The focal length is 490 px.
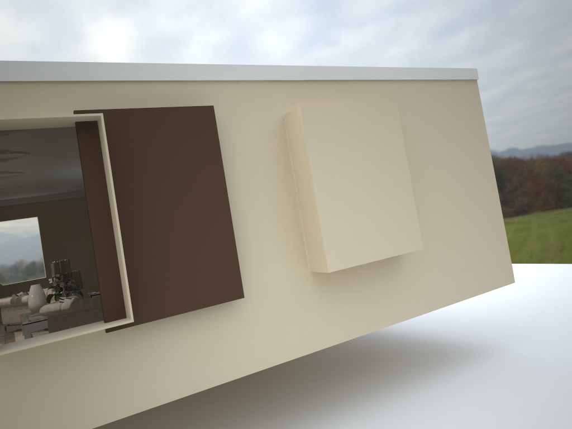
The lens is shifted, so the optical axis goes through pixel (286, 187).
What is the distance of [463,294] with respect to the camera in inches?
198

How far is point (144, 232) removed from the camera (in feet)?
11.1

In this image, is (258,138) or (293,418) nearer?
(258,138)

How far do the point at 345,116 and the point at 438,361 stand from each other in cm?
305

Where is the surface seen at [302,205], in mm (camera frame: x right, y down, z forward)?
(138, 149, 4136)

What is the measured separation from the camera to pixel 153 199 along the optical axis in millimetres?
3456

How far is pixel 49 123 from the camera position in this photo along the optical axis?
321cm

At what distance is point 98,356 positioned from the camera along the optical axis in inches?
129

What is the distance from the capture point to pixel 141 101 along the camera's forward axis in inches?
143

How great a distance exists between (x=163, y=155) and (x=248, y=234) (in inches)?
36.3

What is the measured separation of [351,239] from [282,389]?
229 cm

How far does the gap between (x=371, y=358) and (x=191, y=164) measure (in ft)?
11.9

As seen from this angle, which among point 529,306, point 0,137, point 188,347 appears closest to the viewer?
point 188,347

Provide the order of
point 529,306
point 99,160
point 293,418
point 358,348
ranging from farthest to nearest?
point 529,306
point 358,348
point 293,418
point 99,160

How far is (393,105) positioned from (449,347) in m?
3.12

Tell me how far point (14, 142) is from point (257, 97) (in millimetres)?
3030

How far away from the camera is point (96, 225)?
3.25 metres

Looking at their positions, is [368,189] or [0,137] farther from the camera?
[0,137]

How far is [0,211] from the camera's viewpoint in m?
10.4

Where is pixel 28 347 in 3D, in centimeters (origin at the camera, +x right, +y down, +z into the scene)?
(-148, 92, 285)

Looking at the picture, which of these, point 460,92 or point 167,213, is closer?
point 167,213

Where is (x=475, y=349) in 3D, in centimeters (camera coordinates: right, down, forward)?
(215, 184, 562)

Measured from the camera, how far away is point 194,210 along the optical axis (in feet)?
11.8
